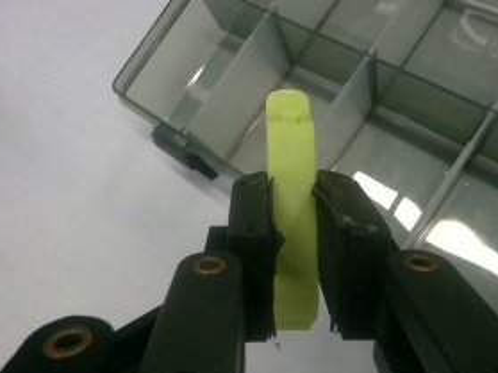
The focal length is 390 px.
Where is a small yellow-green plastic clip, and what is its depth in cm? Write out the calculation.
Location: (291, 150)
Edge pixels: (288, 89), (299, 328)
Size in the image = sqrt((299 - 288)^2 + (328 - 89)^2) = 239 px
Real size ≈ 6.1 cm
Depth = focal length * real size / size in the image = 390 * 6.1 / 239 = 10.0 cm
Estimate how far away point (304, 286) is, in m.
0.09
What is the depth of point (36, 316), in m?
0.22
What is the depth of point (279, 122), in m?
0.10
